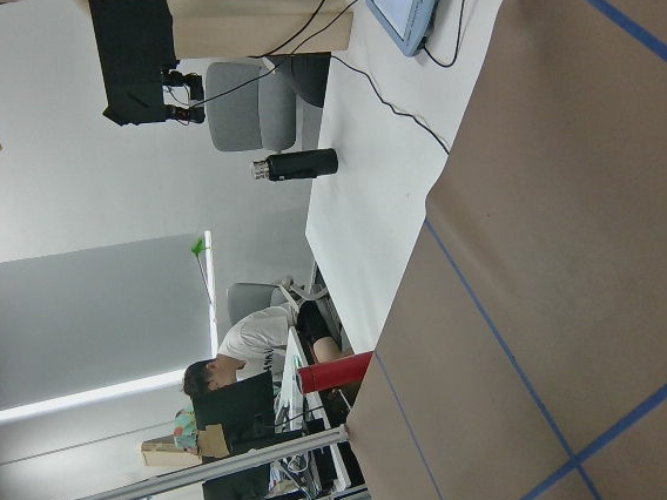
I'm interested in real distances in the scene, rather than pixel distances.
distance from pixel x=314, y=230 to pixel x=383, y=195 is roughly 0.6 m
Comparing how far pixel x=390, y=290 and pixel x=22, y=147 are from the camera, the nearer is pixel x=390, y=290.
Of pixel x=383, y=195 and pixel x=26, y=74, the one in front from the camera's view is pixel x=383, y=195.
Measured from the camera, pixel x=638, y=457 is 0.5 m away.
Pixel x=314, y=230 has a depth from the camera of 1.8 m.
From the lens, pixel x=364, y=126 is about 1.3 m away.
